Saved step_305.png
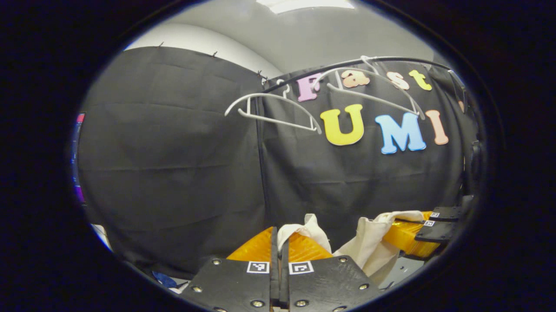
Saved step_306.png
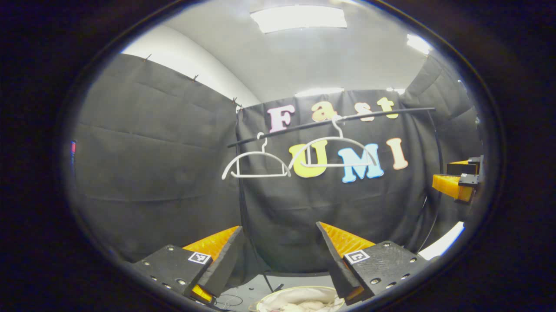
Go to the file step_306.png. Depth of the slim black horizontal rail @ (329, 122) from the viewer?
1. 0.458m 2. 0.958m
1
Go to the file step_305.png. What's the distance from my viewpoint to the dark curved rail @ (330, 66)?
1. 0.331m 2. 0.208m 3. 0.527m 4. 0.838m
1
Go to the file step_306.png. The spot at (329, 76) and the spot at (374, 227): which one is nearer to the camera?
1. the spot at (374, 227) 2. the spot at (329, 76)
1
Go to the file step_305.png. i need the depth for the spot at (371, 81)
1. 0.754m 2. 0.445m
1
